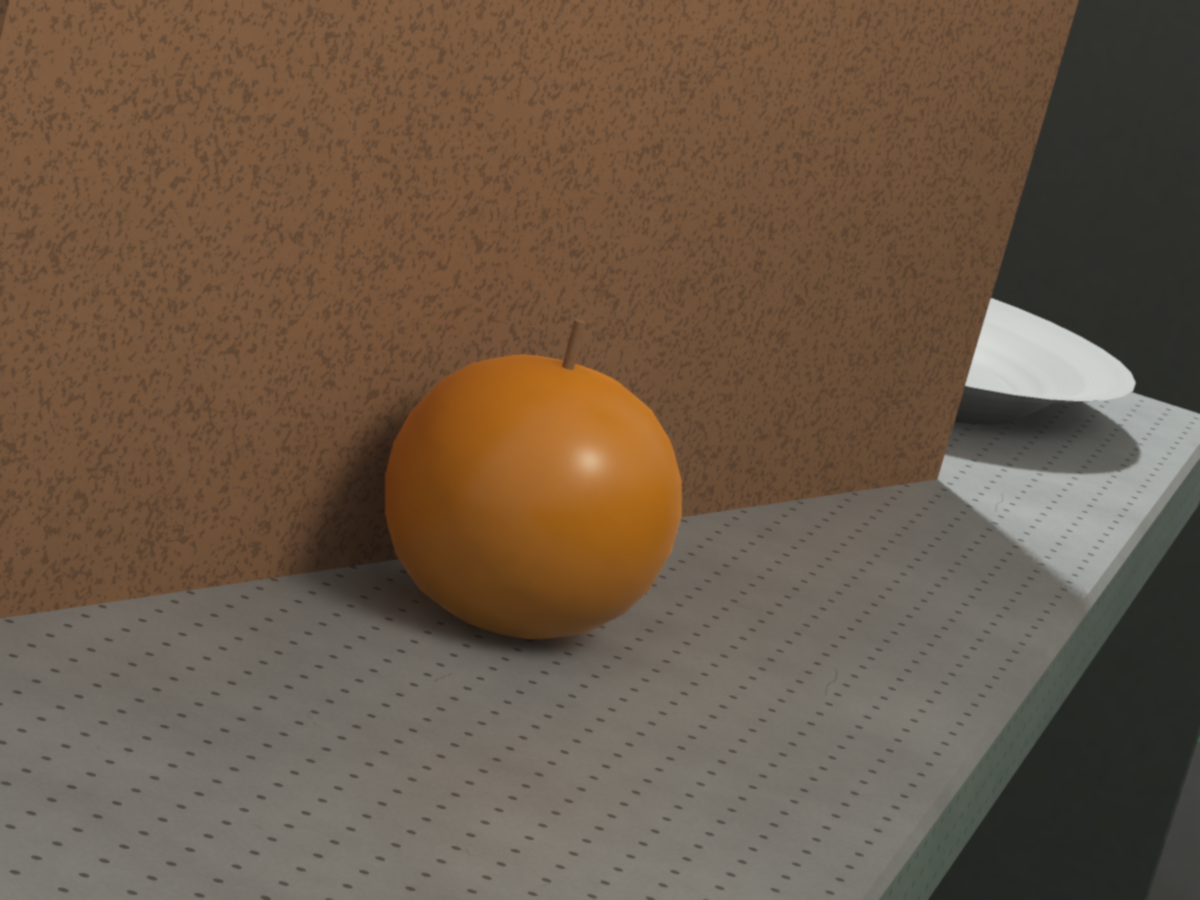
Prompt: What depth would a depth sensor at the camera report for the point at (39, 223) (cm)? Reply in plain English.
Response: The camera depth at the point at (39, 223) is 73.7 cm.

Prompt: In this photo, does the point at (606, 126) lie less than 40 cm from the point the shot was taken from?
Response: no

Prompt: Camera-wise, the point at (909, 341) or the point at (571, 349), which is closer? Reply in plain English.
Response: From the camera's viewpoint, the closer of the point at (909, 341) and the point at (571, 349) is the point at (571, 349).

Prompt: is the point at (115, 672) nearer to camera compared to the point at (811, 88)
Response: yes

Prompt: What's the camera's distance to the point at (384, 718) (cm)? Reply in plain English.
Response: The distance between the lens and the point at (384, 718) is 77.1 cm.

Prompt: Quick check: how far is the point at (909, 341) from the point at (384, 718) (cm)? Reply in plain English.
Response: The vector from the point at (909, 341) to the point at (384, 718) has a length of 29.5 cm.

